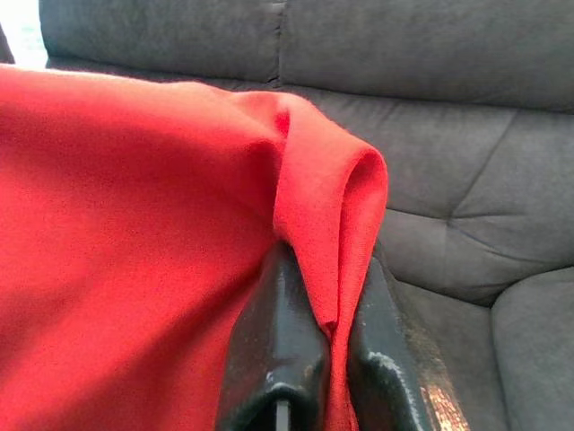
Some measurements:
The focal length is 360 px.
Input: From where this photo was taken, how far away is pixel (x=488, y=24) in cm? No need to be exact. Digits only.
Output: 50
Input: Distance of pixel (x=491, y=92) from the lens in cm? No need to be exact. Digits only.
Output: 54
Input: How far does pixel (x=538, y=253) lie from the point of view of this shot in cm? No need to be exact. Digits only.
Output: 55
